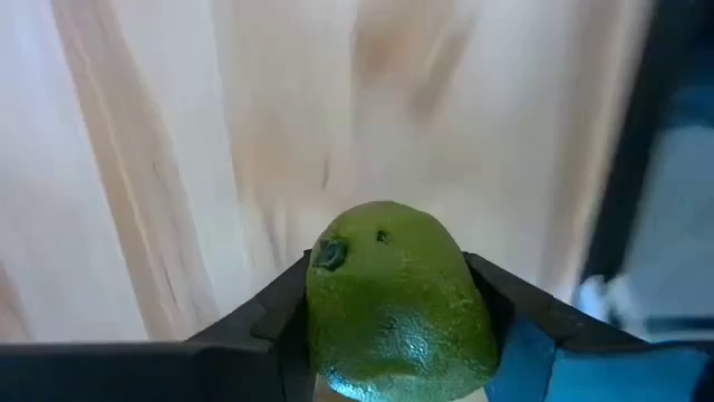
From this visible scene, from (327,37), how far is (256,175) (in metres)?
0.054

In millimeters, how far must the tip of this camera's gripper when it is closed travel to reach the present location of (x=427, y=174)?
46

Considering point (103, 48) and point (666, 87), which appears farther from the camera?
point (666, 87)

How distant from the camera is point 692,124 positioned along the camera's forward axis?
14.0 cm

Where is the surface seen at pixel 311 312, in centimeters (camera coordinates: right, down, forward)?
(-1.0, 2.3, 7.7)

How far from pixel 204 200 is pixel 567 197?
14.5 cm

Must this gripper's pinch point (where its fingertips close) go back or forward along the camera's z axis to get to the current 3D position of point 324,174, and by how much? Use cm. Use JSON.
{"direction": "forward", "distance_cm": 2.6}

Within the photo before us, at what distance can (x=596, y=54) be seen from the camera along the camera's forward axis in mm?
128

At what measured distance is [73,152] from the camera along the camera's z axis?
0.407 ft

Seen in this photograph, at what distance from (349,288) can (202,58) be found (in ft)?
0.300

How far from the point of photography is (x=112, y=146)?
0.409 ft

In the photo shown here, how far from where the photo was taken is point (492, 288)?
80 millimetres

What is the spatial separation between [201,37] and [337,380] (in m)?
0.109

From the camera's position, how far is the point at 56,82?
11.6 centimetres

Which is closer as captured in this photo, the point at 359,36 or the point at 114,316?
the point at 359,36

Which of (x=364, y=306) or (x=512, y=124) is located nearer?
(x=364, y=306)

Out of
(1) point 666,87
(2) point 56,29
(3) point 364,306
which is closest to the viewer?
(3) point 364,306

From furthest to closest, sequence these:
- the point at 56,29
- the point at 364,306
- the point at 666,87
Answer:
1. the point at 666,87
2. the point at 56,29
3. the point at 364,306

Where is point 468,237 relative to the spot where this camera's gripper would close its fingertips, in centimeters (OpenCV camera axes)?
(3.5, -0.5, 4.2)

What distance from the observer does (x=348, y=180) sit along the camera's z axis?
13.7 cm

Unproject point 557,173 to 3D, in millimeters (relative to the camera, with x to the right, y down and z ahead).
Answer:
(79, -12, 144)

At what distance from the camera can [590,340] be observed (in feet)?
0.189

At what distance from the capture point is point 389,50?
4.77 inches

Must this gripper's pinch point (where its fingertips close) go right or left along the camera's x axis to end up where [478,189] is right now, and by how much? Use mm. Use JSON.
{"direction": "right", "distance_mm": 37}

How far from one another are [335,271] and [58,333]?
0.148 m

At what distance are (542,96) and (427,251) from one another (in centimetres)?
9.0

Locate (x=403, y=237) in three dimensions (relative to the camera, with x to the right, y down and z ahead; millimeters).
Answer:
(10, 7, 80)
